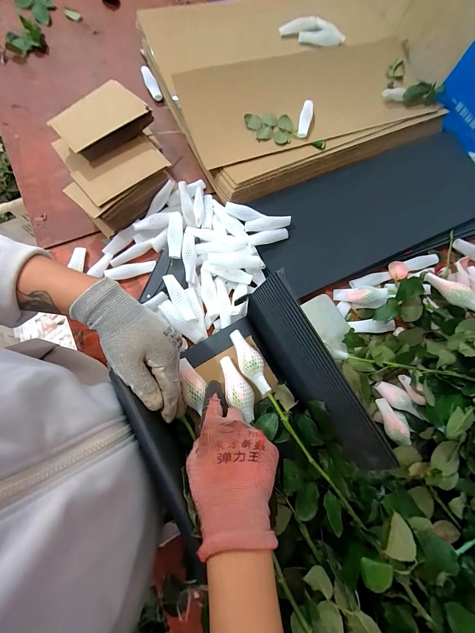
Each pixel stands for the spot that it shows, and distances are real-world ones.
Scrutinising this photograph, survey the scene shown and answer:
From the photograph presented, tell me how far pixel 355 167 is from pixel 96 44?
0.726 metres

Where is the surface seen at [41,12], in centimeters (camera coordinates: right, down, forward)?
(-48.9, -75.7, 65.6)

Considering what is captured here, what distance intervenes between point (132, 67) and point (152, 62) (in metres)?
0.065

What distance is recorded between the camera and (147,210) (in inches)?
19.81

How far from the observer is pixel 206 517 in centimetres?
21.9

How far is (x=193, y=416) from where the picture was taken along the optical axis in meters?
0.336

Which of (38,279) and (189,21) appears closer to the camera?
(38,279)

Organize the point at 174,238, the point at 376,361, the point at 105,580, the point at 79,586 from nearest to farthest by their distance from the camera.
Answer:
1. the point at 79,586
2. the point at 105,580
3. the point at 376,361
4. the point at 174,238

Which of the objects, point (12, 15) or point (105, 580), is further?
point (12, 15)

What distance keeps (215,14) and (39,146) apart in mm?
531

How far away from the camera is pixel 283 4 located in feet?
2.242

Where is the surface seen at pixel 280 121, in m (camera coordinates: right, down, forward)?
(0.092, -0.417, 0.563)

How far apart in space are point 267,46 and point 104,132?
632 millimetres

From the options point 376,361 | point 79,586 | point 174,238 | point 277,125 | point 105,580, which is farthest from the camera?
point 277,125

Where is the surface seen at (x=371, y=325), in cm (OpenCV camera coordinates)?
(24.1, 1.6, 47.6)

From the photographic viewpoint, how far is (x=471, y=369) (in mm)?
391

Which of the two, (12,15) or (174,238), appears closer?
(174,238)

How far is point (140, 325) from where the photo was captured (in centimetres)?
26.8

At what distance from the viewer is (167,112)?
0.615 m

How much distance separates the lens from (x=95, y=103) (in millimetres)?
446

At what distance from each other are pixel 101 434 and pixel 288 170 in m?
0.525

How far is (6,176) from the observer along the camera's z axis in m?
1.433

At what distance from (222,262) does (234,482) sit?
0.316 meters
